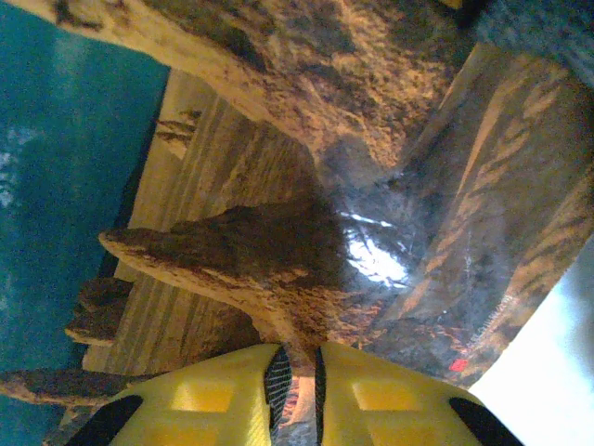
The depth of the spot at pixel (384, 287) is 8.3 centimetres.
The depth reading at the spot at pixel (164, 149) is 6.6 centimetres.
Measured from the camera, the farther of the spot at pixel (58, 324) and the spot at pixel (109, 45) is the spot at pixel (58, 324).
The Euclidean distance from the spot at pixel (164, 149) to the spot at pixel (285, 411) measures 7.1 centimetres.
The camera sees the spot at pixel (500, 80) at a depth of 7.1 centimetres.
